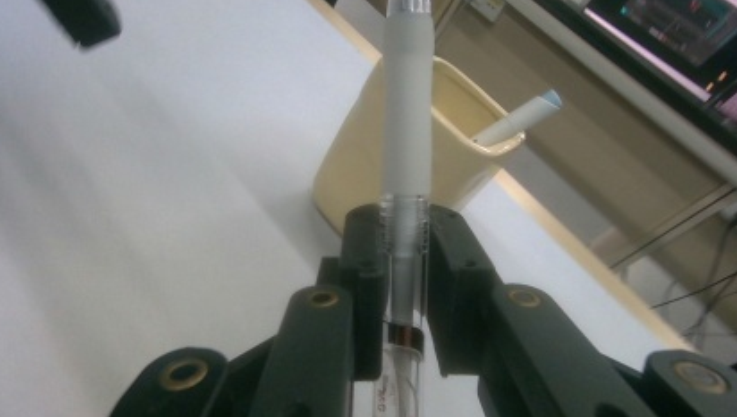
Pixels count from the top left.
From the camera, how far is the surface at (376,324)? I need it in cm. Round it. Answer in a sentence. The estimated depth of the surface at (376,324) from the camera is 8 cm.
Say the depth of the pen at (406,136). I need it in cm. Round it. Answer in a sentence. The distance between the lens and the pen at (406,136) is 9 cm.
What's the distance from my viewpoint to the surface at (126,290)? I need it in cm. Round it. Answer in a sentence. In this image, the depth of the surface at (126,290) is roughly 18 cm.
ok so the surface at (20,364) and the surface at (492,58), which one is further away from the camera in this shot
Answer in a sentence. Between the surface at (20,364) and the surface at (492,58), the object deeper in the scene is the surface at (492,58).
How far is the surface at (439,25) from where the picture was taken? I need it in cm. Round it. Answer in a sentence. The surface at (439,25) has a depth from the camera of 162 cm.
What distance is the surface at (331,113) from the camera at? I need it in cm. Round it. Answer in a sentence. In this image, the depth of the surface at (331,113) is roughly 37 cm.
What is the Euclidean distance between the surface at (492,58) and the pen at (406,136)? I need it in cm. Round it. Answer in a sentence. The estimated distance from the pen at (406,136) to the surface at (492,58) is 168 cm.
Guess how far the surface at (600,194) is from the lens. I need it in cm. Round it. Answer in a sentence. The picture puts the surface at (600,194) at a depth of 156 cm.
